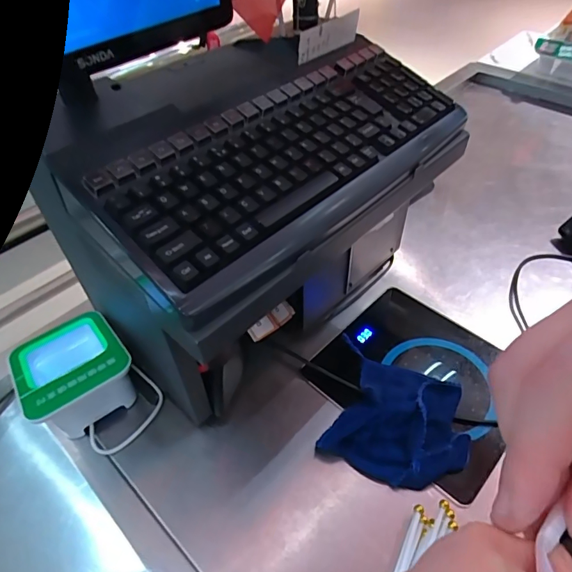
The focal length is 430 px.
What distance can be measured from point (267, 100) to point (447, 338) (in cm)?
36.9

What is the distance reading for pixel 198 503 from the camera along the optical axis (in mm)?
430

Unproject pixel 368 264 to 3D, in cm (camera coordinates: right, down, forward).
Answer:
(12.3, -3.2, 64.5)

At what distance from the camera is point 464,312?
589 millimetres

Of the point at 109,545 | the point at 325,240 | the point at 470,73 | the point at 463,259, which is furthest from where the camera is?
the point at 470,73

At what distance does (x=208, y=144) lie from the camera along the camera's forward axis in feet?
1.20

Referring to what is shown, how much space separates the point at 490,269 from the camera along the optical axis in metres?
0.64

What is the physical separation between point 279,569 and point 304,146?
1.265 feet

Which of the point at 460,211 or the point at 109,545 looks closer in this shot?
the point at 109,545

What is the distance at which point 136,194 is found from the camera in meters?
0.32

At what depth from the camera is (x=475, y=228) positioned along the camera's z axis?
704 millimetres

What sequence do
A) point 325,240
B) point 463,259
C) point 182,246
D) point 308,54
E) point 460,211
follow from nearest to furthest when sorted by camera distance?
point 182,246
point 325,240
point 308,54
point 463,259
point 460,211

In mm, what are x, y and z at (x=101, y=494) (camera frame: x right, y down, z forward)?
(-191, 216, 444)

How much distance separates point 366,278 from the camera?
64.2cm

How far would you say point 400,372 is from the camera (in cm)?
51.9

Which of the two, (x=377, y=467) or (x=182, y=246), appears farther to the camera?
(x=377, y=467)

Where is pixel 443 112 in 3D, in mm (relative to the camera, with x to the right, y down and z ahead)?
(165, -182, 453)

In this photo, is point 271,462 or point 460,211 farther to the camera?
point 460,211

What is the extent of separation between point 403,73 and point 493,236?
340 mm

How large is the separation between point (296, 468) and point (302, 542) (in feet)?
0.23

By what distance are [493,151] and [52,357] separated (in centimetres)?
83.8

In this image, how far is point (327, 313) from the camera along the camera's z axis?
592mm

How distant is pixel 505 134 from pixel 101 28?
828 millimetres
